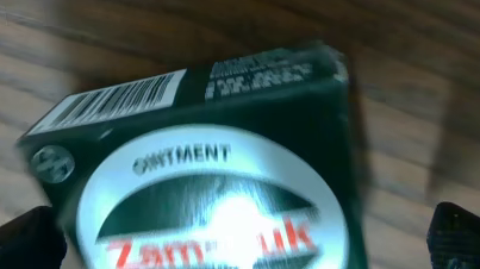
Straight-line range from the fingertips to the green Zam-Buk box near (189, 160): 1.2 inches.
